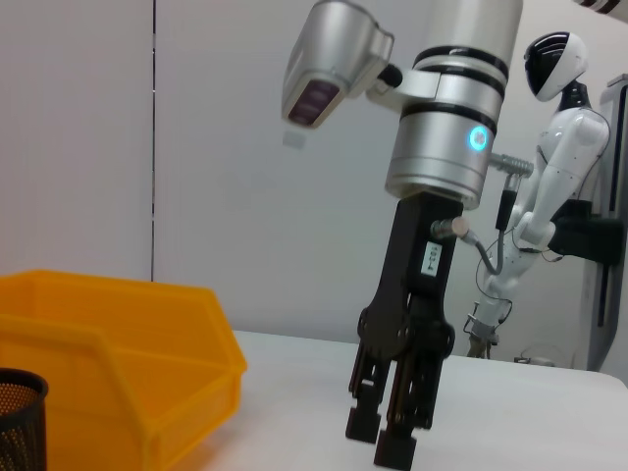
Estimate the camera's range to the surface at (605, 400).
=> Close to 23.7 in.
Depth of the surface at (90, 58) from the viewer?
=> Somewhere near 31.6 in.
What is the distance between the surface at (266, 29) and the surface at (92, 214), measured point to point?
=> About 13.6 in, straight-line.
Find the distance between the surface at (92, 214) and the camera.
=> Close to 32.8 in.
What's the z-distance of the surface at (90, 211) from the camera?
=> It's 32.8 in away.
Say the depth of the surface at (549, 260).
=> Roughly 86.2 in from the viewpoint.
